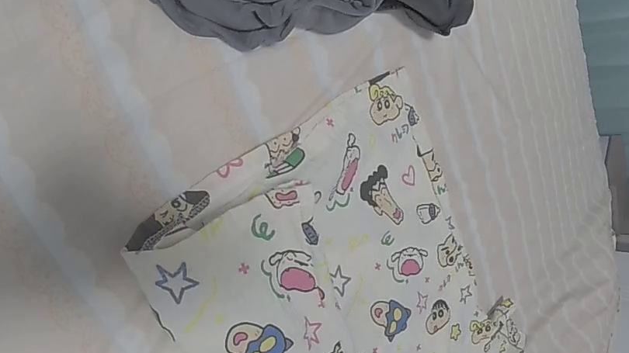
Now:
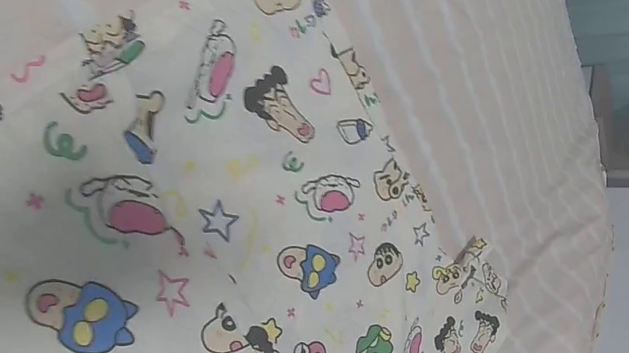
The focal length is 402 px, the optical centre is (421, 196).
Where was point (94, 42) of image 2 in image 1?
[274, 150]
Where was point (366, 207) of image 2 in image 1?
[430, 272]
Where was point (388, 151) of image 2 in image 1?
[449, 228]
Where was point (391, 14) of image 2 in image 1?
[457, 116]
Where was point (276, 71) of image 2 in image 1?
[381, 169]
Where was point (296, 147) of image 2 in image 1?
[391, 227]
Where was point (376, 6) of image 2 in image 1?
[447, 111]
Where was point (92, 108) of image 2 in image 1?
[283, 205]
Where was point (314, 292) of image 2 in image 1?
[391, 336]
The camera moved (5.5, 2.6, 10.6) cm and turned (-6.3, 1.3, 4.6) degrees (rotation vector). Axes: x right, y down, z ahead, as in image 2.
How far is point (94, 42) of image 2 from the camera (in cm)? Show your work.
Same point in image 1: (274, 150)
Lens distortion: too large to triangulate
Depth ≈ 16.7 cm
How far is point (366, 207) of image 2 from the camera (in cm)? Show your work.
Same point in image 1: (430, 272)
Lens distortion: small
With the camera's turn undone = (430, 272) rotated by (6.3, -1.3, -4.6) degrees = (425, 226)
Disparity in x = 425 − 366 = 59 px
Pixels from centre = 425 − 421 = 4 px
Depth = (focal length × move right − pixels from centre × move ahead) ÷ disparity = (402 × 5.5 − 4 × 10.6) ÷ 59 = (2211 − 42.4) ÷ 59 = 2168.6 ÷ 59 = 36.8 cm
